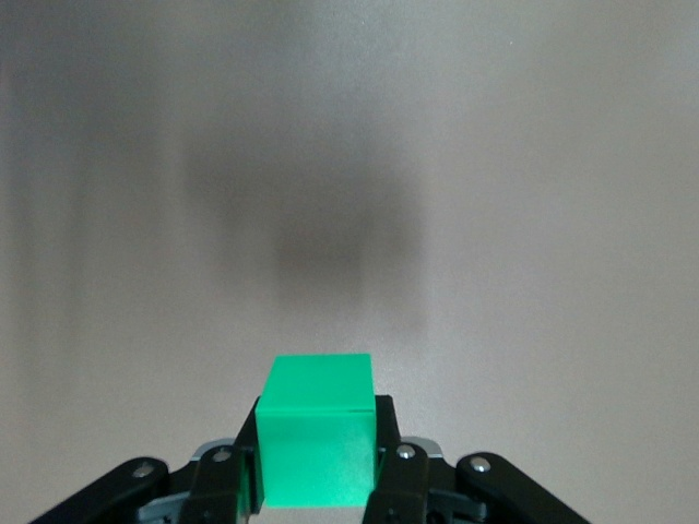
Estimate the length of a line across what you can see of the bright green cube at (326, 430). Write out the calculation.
Actual span ~ 3.4 cm
Endpoints: (258, 432), (375, 429)
Span in pixels = sqrt((375 - 258)**2 + (432 - 429)**2) = 117 px
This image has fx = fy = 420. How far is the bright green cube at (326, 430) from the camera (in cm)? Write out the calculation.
Depth = focal length * actual span / span in pixels = 420 * 3.4 / 117 = 12.2 cm
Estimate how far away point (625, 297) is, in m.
0.259
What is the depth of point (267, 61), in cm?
25.6
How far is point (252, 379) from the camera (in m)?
0.259
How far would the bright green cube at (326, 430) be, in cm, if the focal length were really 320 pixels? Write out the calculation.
Depth = focal length * actual span / span in pixels = 320 * 3.4 / 117 = 9.3 cm
